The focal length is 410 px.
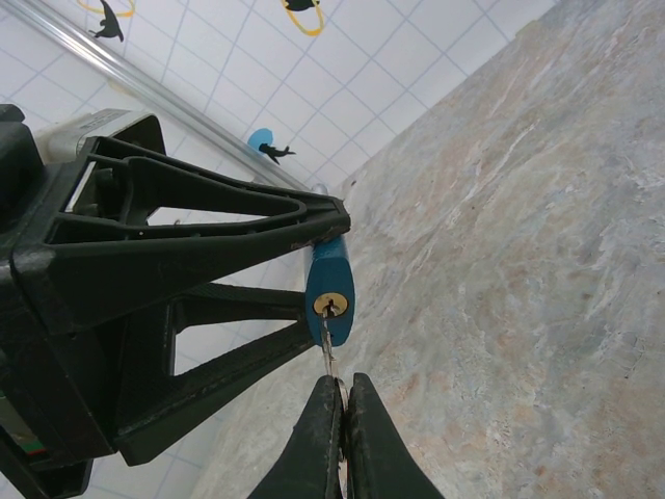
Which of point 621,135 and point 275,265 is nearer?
point 621,135

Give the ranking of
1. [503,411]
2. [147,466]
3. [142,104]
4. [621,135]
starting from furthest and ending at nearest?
[142,104], [147,466], [621,135], [503,411]

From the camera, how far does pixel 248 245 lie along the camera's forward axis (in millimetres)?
104

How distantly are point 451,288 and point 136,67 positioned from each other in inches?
28.50

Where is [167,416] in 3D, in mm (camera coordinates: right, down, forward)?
(-48, 48, 115)

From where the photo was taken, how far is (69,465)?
0.388ft

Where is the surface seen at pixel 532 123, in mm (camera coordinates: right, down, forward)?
(173, -112, 355)

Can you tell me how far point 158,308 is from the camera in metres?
0.142

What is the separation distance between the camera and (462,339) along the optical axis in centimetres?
28.1

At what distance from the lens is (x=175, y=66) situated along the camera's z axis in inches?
28.36

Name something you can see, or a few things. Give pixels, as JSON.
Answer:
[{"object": "key", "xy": [329, 348]}]

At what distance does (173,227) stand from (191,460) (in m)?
0.626

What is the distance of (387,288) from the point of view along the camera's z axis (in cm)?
40.9

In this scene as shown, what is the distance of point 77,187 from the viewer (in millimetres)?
97

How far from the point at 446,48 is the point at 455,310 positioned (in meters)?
0.418

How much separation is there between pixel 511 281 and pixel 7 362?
26.6cm

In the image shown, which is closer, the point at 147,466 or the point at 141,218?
the point at 141,218

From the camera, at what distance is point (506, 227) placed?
1.009 ft
